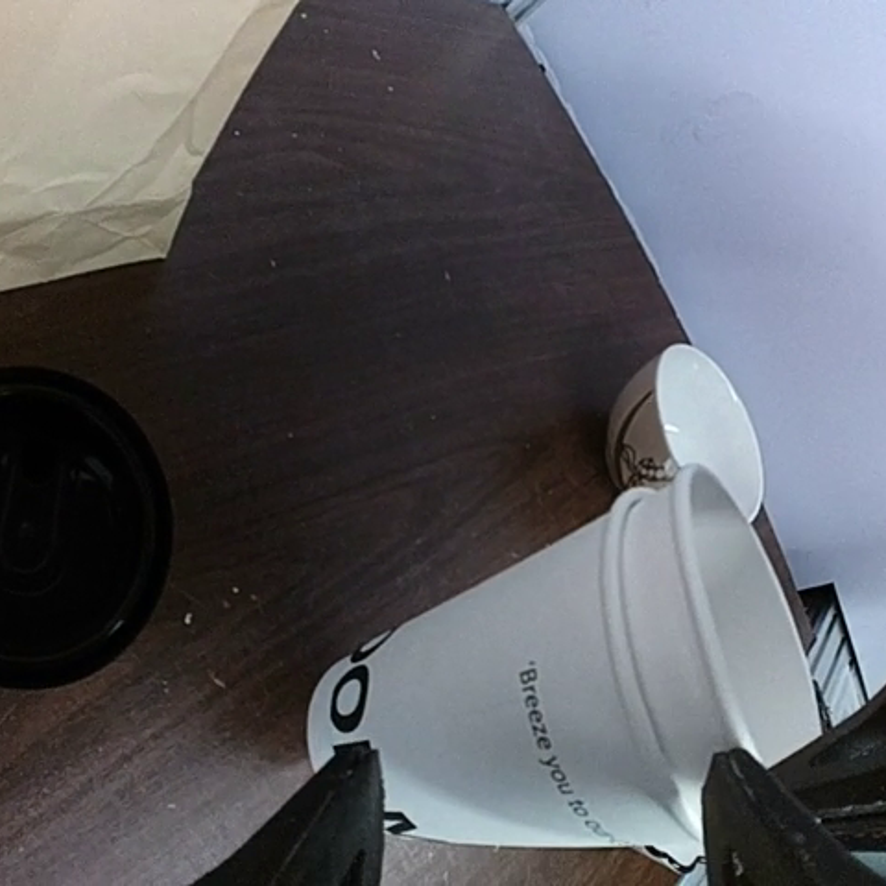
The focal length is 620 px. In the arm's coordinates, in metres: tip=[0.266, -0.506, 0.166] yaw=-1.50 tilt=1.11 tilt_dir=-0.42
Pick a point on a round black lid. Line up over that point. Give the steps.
Round black lid: at (34, 526)
Spot straight below the gripper: (253, 752)
Offset right in the picture ≈ -0.092 m
Offset up in the picture ≈ 0.052 m
Picture right, in the arm's axes = (cos(yaw), sin(yaw)) = (cos(-1.50), sin(-1.50)) = (0.071, -0.997)
Picture up, in the arm's axes = (-sin(yaw), cos(yaw)) = (0.997, 0.071)
Move = offset right × picture right + offset up × picture up = -0.092 × (0.071, -0.997) + 0.052 × (0.997, 0.071) = (0.045, 0.095) m
Target = tip + move = (0.266, -0.506) + (0.045, 0.095) = (0.311, -0.411) m
Length of the move = √(0.045² + 0.095²) = 0.105 m
Lined up to begin with (within 0.02 m)? 0.105 ≥ 0.02, so no
